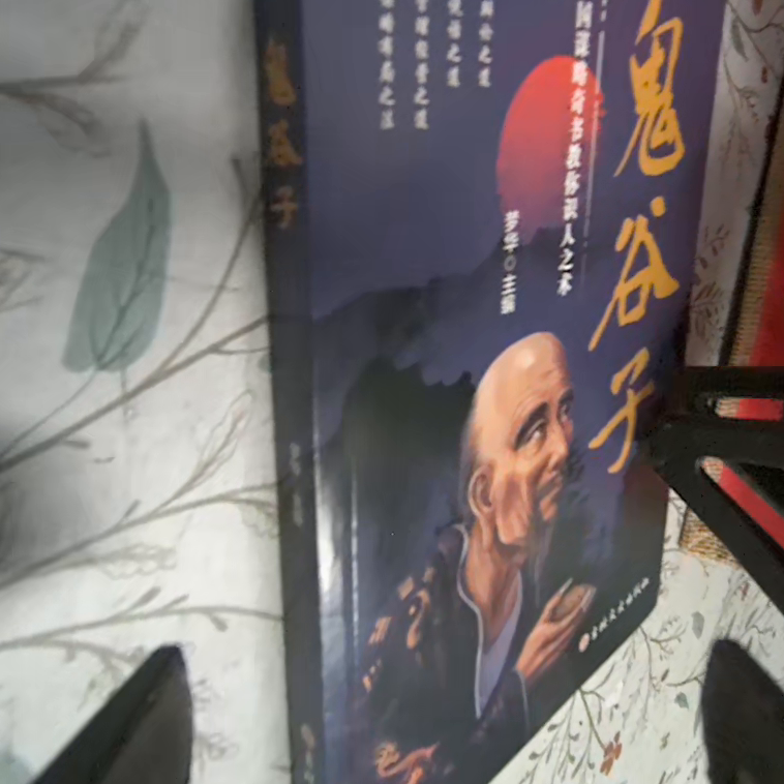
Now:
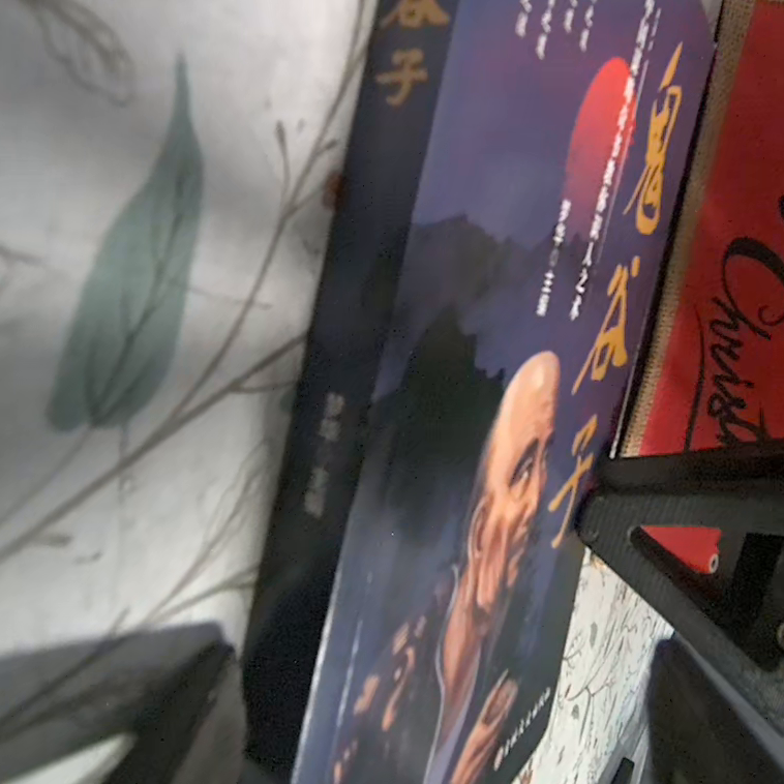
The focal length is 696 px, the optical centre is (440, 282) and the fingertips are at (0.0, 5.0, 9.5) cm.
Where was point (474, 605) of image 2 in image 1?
[498, 544]
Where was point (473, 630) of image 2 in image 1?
[504, 562]
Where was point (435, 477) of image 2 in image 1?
[405, 472]
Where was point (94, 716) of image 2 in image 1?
[118, 572]
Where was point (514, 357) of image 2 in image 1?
[480, 358]
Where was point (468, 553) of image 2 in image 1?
[474, 511]
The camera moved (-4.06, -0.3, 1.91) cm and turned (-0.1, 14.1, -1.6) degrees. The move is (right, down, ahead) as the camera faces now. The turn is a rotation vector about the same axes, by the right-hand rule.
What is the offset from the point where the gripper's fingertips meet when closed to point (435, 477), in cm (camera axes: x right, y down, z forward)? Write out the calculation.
Match in image 1: (405, 472)
Lens distortion: small
Without the rotation = (405, 472) rotated by (0.1, -14.1, 1.6) degrees = (222, 476)
Parallax in x = 222 - 435 = -213 px
Pixels from centre = 222 - 440 = -218 px
Depth = (focal length * move right - pixels from centre * move ahead) / parallax = (696 * (-4.06) - (-218) * 1.91) / (-213) = (-2825.76 - (-416.38)) / (-213) = -2409.38 / (-213) = 11.3 cm
Right of the camera: about -0.1 cm
Down from the camera: about 3.0 cm
From the fingertips = (right, down, depth) - fingertips = (-0.1, 3.0, 11.3) - (0.0, 5.0, 9.5) = (-0.1, -2.0, 1.8) cm
Is that point where the fingertips would close? no
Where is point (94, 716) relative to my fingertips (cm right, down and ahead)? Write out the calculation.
Match in image 1: (118, 572)
Lens distortion: small
Without the rotation = (118, 572) rotated by (0.1, -14.1, 1.6) degrees = (-132, 606)
Parallax in x = -132 - 94 = -226 px
Pixels from centre = -132 - 440 = -572 px
Depth = (focal length * move right - pixels from centre * move ahead) / parallax = (696 * (-4.06) - (-572) * 1.91) / (-226) = (-2825.76 - (-1092.52)) / (-226) = -1733.24 / (-226) = 7.7 cm
Right of the camera: about -3.8 cm
Down from the camera: about 4.5 cm
From the fingertips = (right, down, depth) - fingertips = (-3.8, 4.5, 7.7) - (0.0, 5.0, 9.5) = (-3.8, -0.5, -1.8) cm
Is that point where the fingertips would close? maybe
